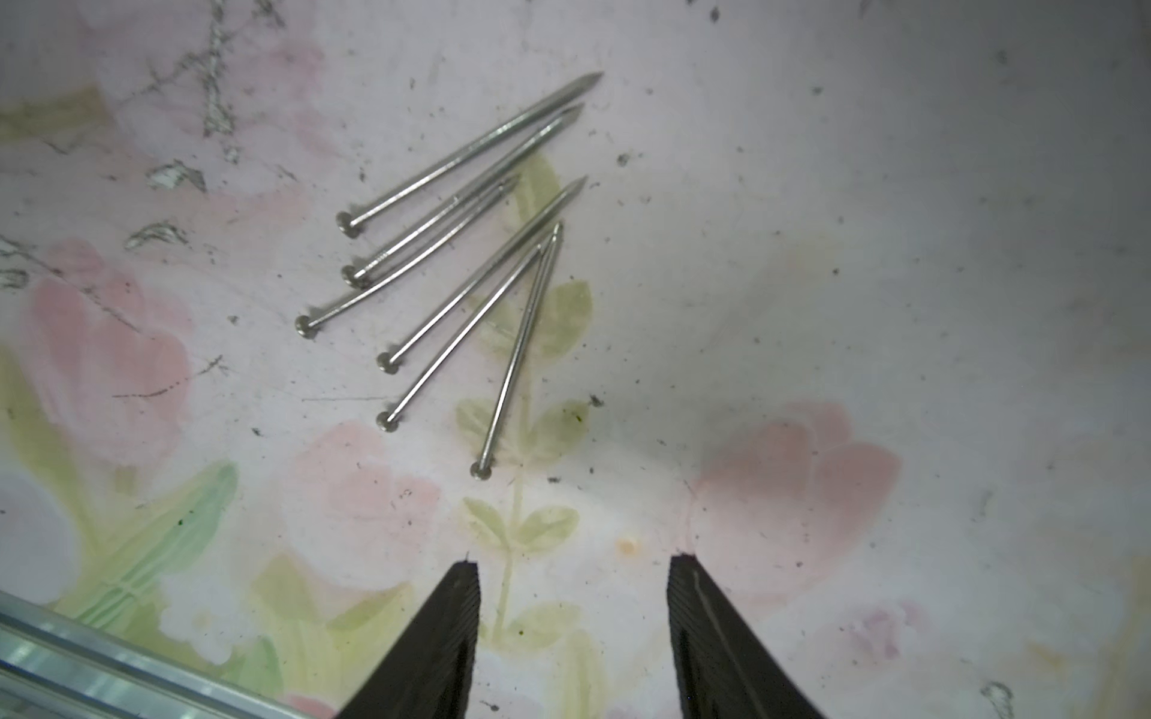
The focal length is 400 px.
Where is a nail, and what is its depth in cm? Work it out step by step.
Location: (349, 223)
Edges: (340, 229), (594, 84)
Size in the image = sqrt((594 - 340)^2 + (229 - 84)^2) = 292 px
Real size ≈ 7.5 cm
Distance from the camera = focal length * real size / size in the image = 400 * 7.5 / 292 = 10.3 cm
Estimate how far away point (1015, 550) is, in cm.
11.9
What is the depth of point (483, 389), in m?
0.122
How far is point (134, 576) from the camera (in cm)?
16.0
